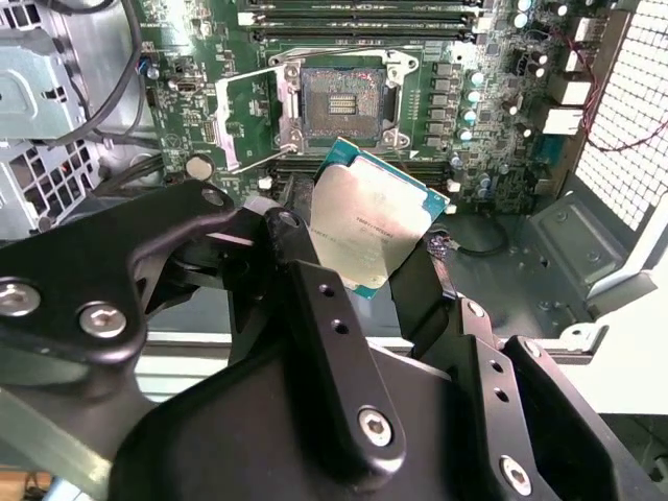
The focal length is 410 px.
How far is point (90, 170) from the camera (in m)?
0.336
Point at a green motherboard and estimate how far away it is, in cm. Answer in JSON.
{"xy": [462, 91], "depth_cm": 29.2}
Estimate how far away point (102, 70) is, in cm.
30.4
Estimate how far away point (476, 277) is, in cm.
29.1
